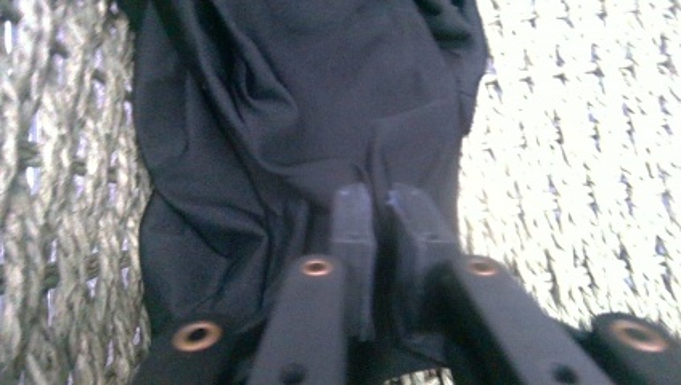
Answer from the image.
Input: How far is the point at (350,146) from where the picture was taken?
[A] 18.0 cm [B] 33.2 cm [C] 5.3 cm [D] 9.7 cm
Output: [D]
Input: How far is the point at (415,26) from where the picture was taken?
[A] 3.7 cm [B] 5.2 cm [C] 7.3 cm [D] 10.3 cm
Output: [D]
Input: How far is the point at (302,295) from where the picture was taken?
[A] 6.3 cm [B] 9.5 cm [C] 14.3 cm [D] 4.2 cm
Output: [A]
Input: How far is the point at (534,255) from where the picture was taken?
[A] 3.1 cm [B] 11.5 cm [C] 6.0 cm
Output: [B]
Input: How far is the point at (267,191) from where the picture was taken?
[A] 9.7 cm [B] 6.7 cm
Output: [A]
